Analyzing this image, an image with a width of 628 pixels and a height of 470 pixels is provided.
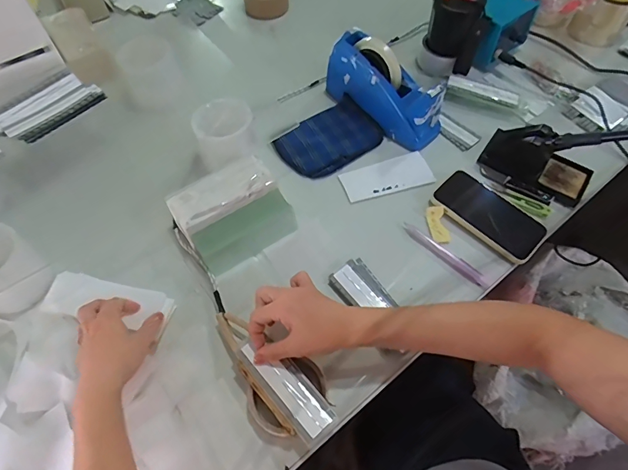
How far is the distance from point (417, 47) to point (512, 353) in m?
0.646

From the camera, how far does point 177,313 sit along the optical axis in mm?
530

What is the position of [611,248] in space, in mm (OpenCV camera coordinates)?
(1076, 50, 1477)

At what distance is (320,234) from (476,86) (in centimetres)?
41.5

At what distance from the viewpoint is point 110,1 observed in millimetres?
881

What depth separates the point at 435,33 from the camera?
0.727 meters

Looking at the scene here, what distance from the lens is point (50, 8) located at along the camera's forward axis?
0.912 m

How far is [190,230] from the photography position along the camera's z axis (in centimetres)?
53.8

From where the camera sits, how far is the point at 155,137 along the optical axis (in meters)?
0.644

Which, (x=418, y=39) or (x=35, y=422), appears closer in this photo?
(x=35, y=422)

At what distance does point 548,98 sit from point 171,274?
73.0 cm

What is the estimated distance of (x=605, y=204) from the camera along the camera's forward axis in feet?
4.394

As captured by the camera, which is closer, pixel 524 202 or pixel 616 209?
pixel 524 202

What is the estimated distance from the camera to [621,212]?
1.324 meters

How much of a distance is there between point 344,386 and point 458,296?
8.17 inches

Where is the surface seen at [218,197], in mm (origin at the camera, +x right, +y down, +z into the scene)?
(-130, -52, 556)

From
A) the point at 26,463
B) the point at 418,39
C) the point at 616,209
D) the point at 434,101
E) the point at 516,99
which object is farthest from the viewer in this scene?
the point at 616,209

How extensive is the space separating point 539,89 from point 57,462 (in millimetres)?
928

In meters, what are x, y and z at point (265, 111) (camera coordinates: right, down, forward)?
(-0.087, -0.221, 0.730)

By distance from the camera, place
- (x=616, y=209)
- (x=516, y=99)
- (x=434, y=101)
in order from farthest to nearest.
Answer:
(x=616, y=209) → (x=516, y=99) → (x=434, y=101)

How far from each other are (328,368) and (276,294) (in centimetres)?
10.7

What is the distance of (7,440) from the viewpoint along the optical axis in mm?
431

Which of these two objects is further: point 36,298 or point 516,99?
point 516,99
